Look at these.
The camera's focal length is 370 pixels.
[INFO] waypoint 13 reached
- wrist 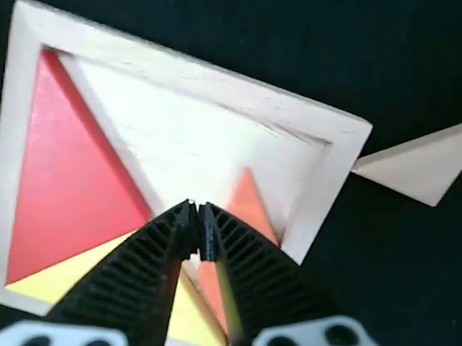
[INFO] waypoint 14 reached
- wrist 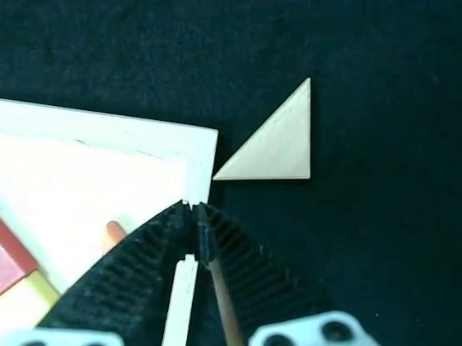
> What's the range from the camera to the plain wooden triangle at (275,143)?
136 mm
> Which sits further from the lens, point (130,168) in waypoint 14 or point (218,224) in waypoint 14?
point (130,168) in waypoint 14
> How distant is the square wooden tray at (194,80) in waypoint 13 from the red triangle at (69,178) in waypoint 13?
61 mm
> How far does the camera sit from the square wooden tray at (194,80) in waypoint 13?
126 mm
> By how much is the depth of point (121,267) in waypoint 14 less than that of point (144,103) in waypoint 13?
31 mm
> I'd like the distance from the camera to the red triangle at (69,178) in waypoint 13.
142 mm
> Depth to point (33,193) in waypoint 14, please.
142 mm
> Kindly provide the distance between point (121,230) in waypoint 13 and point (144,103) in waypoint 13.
52 mm
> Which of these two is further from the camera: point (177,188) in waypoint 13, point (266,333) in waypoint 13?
point (177,188) in waypoint 13
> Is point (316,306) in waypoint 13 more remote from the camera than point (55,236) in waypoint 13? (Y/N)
N
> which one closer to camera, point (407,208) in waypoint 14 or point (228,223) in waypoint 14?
point (228,223) in waypoint 14
